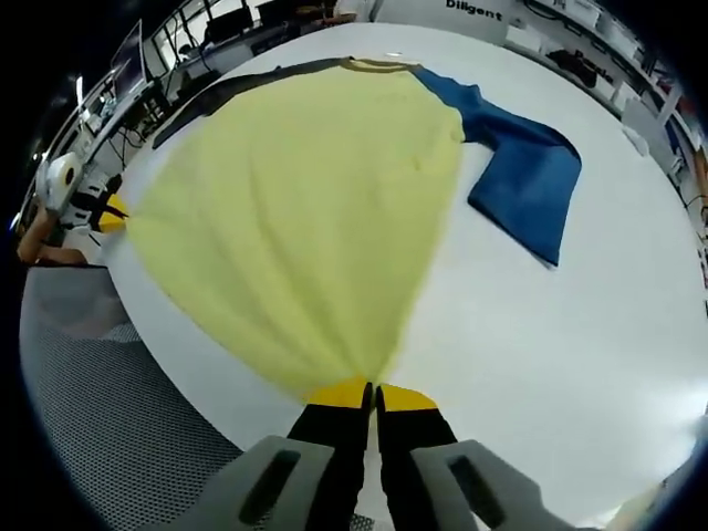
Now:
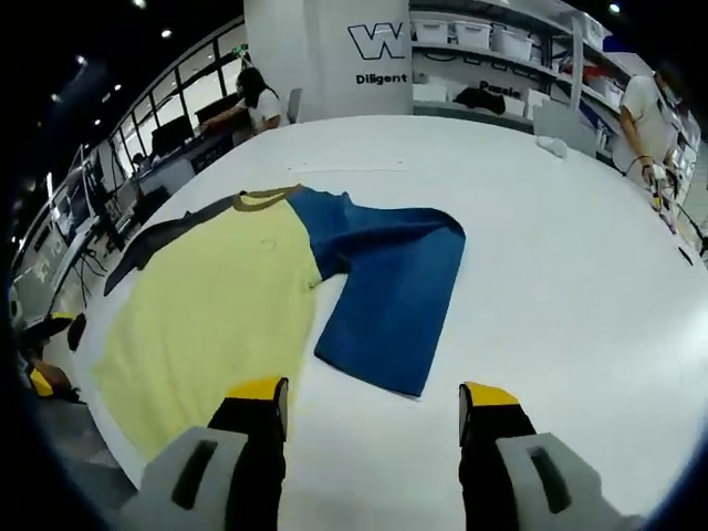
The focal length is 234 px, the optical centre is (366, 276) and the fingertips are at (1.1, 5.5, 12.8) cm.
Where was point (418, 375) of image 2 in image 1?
[555, 247]
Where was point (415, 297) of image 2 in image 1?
[552, 184]
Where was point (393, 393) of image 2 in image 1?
[534, 256]
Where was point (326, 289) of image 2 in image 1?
[471, 149]
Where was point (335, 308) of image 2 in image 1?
[488, 166]
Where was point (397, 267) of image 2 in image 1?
[537, 157]
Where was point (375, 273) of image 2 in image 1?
[520, 153]
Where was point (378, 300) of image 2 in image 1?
[525, 174]
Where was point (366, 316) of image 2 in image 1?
[516, 183]
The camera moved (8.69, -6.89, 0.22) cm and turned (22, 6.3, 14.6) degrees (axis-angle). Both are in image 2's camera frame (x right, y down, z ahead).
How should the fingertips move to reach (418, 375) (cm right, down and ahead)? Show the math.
Same point in image 1: (555, 247)
Lens distortion: too large to triangulate
Estimated depth ~ 15.2 cm
Right of the camera ~ 3.7 cm
Down from the camera ~ 7.0 cm
Offset = (right, down, depth) - fingertips = (3.7, 7.0, 15.2) - (1.1, 5.5, 12.8) = (2.6, 1.5, 2.4) cm
Would the fingertips close on that exact spot? no
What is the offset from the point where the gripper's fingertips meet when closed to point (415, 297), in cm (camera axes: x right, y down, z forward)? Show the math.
Same point in image 1: (552, 184)
Lens distortion: too large to triangulate
Estimated depth ~ 18.9 cm
Right of the camera = (x - centre x) * depth / focal length = (415 - 366) * 18.9 / 234 = 4.0 cm
Down from the camera = (y - centre y) * depth / focal length = (297 - 276) * 18.9 / 234 = 1.7 cm
Offset = (right, down, depth) - fingertips = (4.0, 1.7, 18.9) - (1.1, 5.5, 12.8) = (2.9, -3.8, 6.1) cm
Would the fingertips close on that exact spot? no
